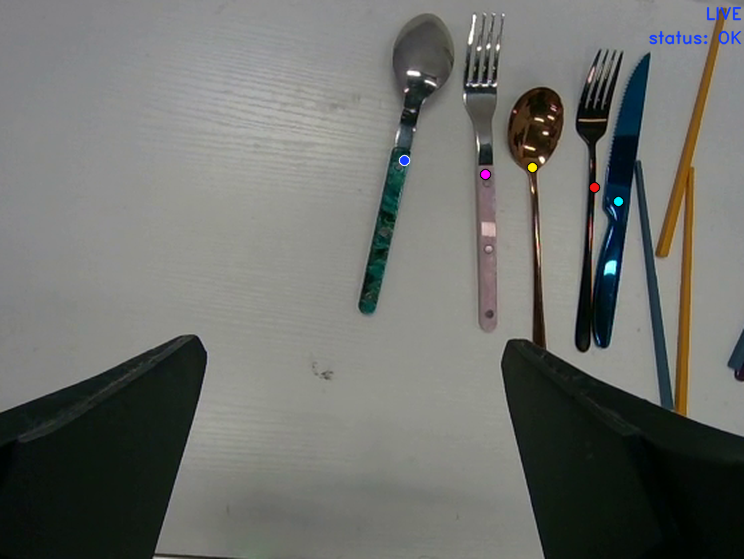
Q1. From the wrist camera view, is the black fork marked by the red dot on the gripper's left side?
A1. no

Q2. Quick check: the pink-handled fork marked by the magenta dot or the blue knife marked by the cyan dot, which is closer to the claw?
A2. pink-handled fork

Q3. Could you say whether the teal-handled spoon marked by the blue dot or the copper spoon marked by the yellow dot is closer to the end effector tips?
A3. teal-handled spoon

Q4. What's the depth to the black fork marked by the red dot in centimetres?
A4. 37.4

